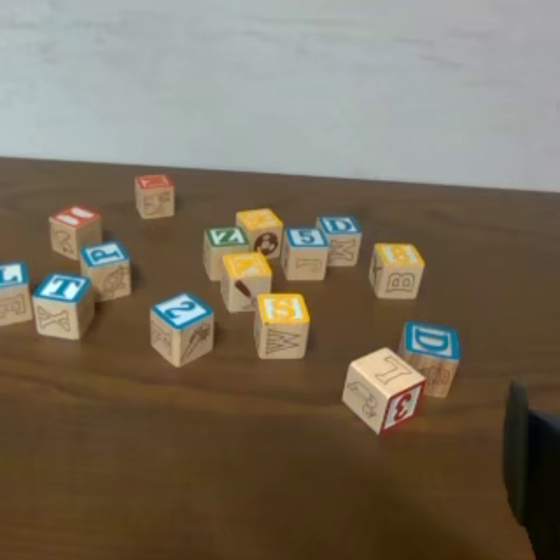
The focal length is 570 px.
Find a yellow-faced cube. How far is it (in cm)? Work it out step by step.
Location: (398, 265)
Edge pixels: (397, 244), (397, 298)
Apparent span = 298 - 244 = 54 px
Actual span ≈ 4.0 cm
Depth = focal length · actual span / apparent span = 570 · 4.0 / 54 = 42.2 cm
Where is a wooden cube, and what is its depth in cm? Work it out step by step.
Location: (382, 396)
Edge pixels: (354, 360), (410, 416)
Apparent span = √((410 - 354)² + (416 - 360)²) = 79 px
Actual span ≈ 4.4 cm
Depth = focal length · actual span / apparent span = 570 · 4.4 / 79 = 31.7 cm
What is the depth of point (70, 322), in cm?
36.4
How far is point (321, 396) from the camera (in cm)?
33.5
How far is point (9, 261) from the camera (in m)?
0.450
